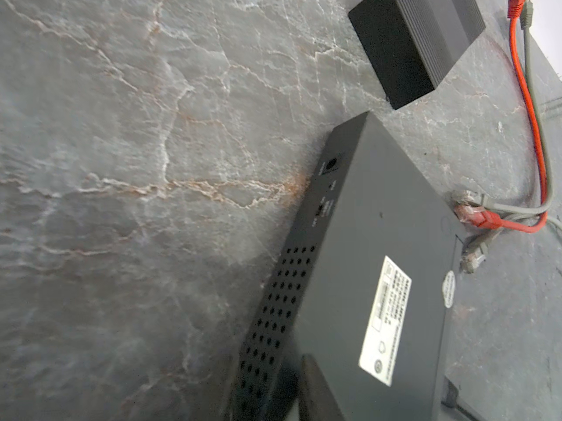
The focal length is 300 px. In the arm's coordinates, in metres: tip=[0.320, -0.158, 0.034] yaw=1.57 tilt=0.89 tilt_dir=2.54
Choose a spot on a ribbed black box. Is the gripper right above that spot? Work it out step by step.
Ribbed black box: pixel (417, 22)
Where the gripper would land: (260, 376)
Offset right in the picture ~ 0.106 m
Offset up in the picture ~ 0.170 m
Picture right, in the arm's axes = (cos(yaw), sin(yaw)) = (cos(1.57), sin(1.57)) = (0.001, 1.000)
Picture up, in the arm's axes = (-sin(yaw), cos(yaw)) = (-1.000, 0.001)
Move = offset right * picture right + offset up * picture up = 0.106 * (0.001, 1.000) + 0.170 * (-1.000, 0.001) = (-0.170, 0.106) m
Target = tip + move = (0.320, -0.158) + (-0.170, 0.106) = (0.150, -0.052) m
Distance to move = sqrt((-0.170)**2 + 0.106**2) = 0.200 m
Lined up (within 0.02 m)? 0.200 >= 0.02, so no
